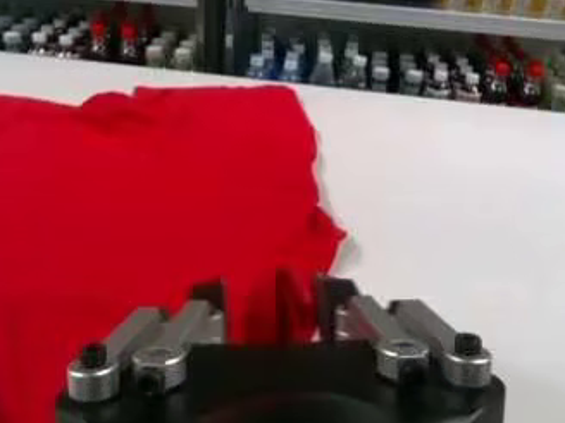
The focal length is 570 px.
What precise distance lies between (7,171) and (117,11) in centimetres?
121.3

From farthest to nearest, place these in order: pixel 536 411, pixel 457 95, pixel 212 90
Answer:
pixel 457 95
pixel 212 90
pixel 536 411

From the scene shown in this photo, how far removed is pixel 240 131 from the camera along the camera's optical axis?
446 millimetres

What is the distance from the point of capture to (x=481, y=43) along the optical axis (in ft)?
4.887

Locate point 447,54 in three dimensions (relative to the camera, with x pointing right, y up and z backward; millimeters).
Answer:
(447, 428, -1524)

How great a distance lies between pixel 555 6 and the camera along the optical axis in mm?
1231

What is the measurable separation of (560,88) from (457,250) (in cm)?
115.7

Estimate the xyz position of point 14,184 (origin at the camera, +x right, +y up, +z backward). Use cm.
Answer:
(-17.3, 1.7, -36.2)

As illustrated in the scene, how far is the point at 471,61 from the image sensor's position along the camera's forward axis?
1.491 m

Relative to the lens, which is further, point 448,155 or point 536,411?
point 448,155

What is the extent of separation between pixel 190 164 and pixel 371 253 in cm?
14.7

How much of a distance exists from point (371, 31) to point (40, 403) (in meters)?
1.459

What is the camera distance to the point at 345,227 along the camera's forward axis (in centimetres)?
35.3

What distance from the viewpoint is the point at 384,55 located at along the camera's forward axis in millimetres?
1437

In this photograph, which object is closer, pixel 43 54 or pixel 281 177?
pixel 281 177

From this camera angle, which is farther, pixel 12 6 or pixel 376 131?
pixel 12 6

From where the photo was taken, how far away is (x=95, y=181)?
0.372 meters

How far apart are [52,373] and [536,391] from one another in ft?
0.691

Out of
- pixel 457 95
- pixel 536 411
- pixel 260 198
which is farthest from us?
pixel 457 95

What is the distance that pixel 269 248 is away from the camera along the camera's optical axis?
0.320m

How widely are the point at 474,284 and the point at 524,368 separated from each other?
0.197 ft

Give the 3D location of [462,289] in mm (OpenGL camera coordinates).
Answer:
(98, -43, -308)

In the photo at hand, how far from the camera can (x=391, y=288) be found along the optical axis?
30.4 cm
